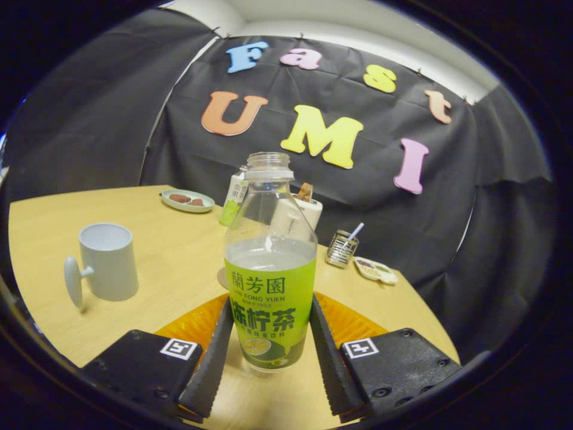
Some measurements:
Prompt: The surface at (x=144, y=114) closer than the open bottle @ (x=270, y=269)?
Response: nope

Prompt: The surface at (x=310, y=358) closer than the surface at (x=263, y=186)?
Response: nope

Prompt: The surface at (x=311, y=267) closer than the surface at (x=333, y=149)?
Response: yep

